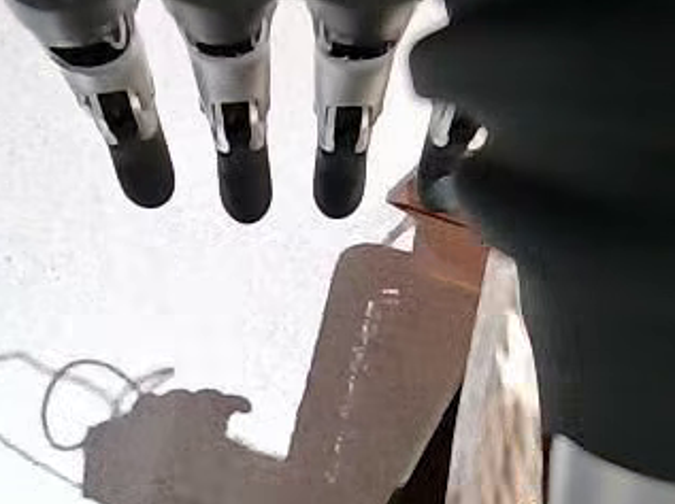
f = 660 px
So how far is the surface at 26,502 from the surface at 231,347 (centimetres)? Answer in JSON.
Answer: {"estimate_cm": 19.9}
So how far is the surface at 586,377 from the surface at 426,417 (centimetres)? Answer in JSON.
Answer: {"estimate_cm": 52.6}
So how far is the surface at 84,341 from the surface at 9,128 (centimetres)? Answer in JSON.
Answer: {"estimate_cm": 18.3}
Tell me the distance from the viewpoint to the surface at 9,128. Report lengths in centimetres. Answer in JSON.
Answer: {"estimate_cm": 54.1}
What's the camera's distance to the surface at 586,377 (centimetres)? Answer in JSON.
Answer: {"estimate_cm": 6.4}
Could you estimate how much farther the surface at 231,347 is from the camera than the surface at 26,502 (centimetres)? Answer in JSON.
Answer: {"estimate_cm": 9.0}
From where this photo was taken, how far away is the surface at 84,341 (centimetres)? Answer in JSON.
Answer: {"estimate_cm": 50.1}
What depth does the camera see the surface at 426,417 at (centimetres)? Answer in JSON.
Answer: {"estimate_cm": 57.1}
